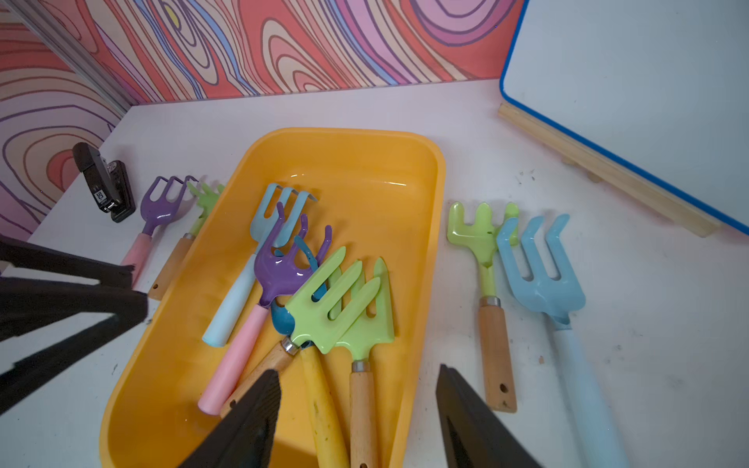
How far is the smooth pale-blue handle @ (597,429) from my fingertips? Answer: 21.8 centimeters.
